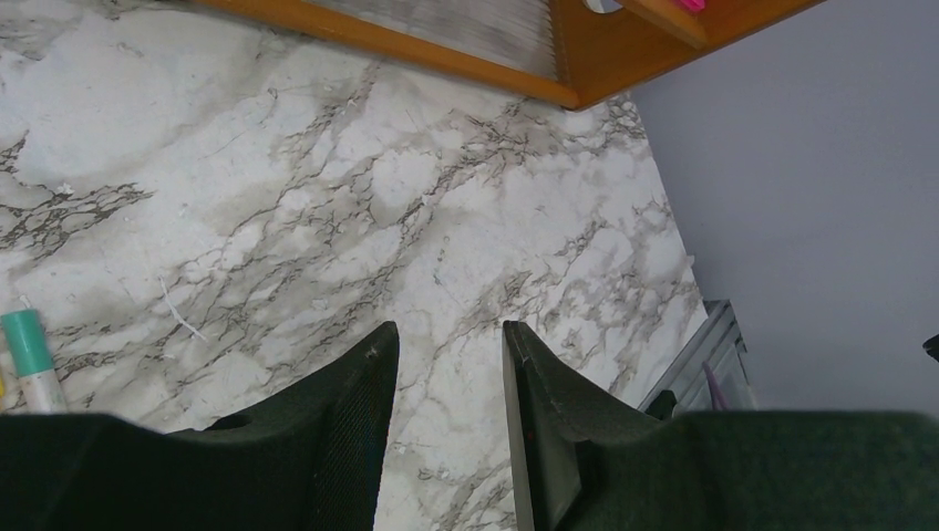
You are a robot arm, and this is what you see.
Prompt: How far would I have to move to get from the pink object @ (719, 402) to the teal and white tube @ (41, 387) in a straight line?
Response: roughly 27.5 inches

